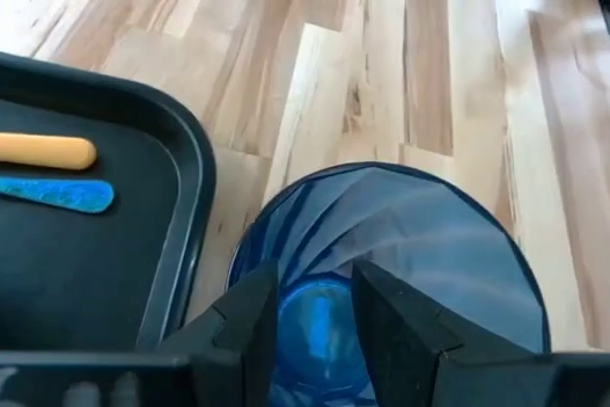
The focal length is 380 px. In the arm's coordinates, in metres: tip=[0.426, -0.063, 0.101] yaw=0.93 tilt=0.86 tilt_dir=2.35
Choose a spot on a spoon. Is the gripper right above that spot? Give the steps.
Spoon: at (82, 196)
Going straight down, the gripper lands at: (270, 340)
Error right in the picture ≈ -0.111 m
Error up in the picture ≈ 0.076 m
Picture right, in the arm's axes = (cos(yaw), sin(yaw)) = (cos(0.93), sin(0.93)) = (0.598, 0.802)
Picture up, in the arm's axes = (-sin(yaw), cos(yaw)) = (-0.802, 0.598)
Move = error right · picture right + error up · picture up = -0.111 · (0.598, 0.802) + 0.076 · (-0.802, 0.598) = (-0.127, -0.044) m
New position = tip + move = (0.426, -0.063) + (-0.127, -0.044) = (0.299, -0.107) m
Length of the move = √((-0.127)² + (-0.044)²) = 0.134 m
Lined up (within 0.02 m)? 0.134 ≥ 0.02, so no
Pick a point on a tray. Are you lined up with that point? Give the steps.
Tray: at (67, 280)
Going straight down, the gripper lands at: (270, 340)
Error right in the picture ≈ -0.108 m
Error up in the picture ≈ 0.026 m
Picture right, in the arm's axes = (cos(yaw), sin(yaw)) = (cos(0.93), sin(0.93)) = (0.598, 0.802)
Picture up, in the arm's axes = (-sin(yaw), cos(yaw)) = (-0.802, 0.598)
Move = error right · picture right + error up · picture up = -0.108 · (0.598, 0.802) + 0.026 · (-0.802, 0.598) = (-0.085, -0.071) m
New position = tip + move = (0.426, -0.063) + (-0.085, -0.071) = (0.341, -0.134) m
Length of the move = √((-0.085)² + (-0.071)²) = 0.111 m
Lined up (within 0.02 m)? 0.111 ≥ 0.02, so no
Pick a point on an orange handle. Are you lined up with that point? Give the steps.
Orange handle: at (67, 152)
Going straight down, the gripper lands at: (270, 340)
Error right in the picture ≈ -0.123 m
Error up in the picture ≈ 0.100 m
Picture right, in the arm's axes = (cos(yaw), sin(yaw)) = (cos(0.93), sin(0.93)) = (0.598, 0.802)
Picture up, in the arm's axes = (-sin(yaw), cos(yaw)) = (-0.802, 0.598)
Move = error right · picture right + error up · picture up = -0.123 · (0.598, 0.802) + 0.100 · (-0.802, 0.598) = (-0.154, -0.039) m
New position = tip + move = (0.426, -0.063) + (-0.154, -0.039) = (0.272, -0.102) m
Length of the move = √((-0.154)² + (-0.039)²) = 0.159 m
Lined up (within 0.02 m)? 0.159 ≥ 0.02, so no
